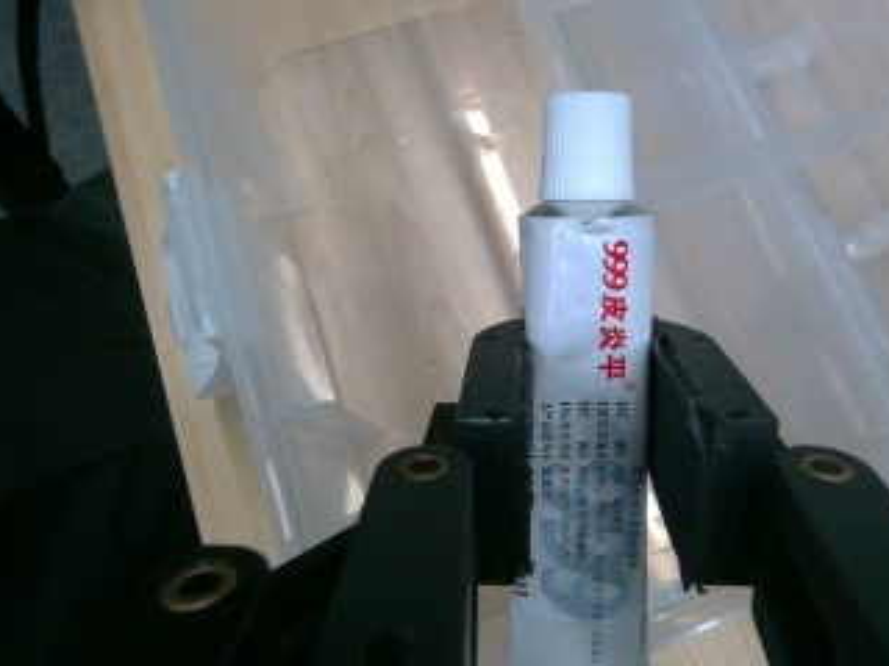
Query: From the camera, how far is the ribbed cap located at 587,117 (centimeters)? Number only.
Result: 9.6
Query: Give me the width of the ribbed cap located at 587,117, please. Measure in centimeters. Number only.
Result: 1.4
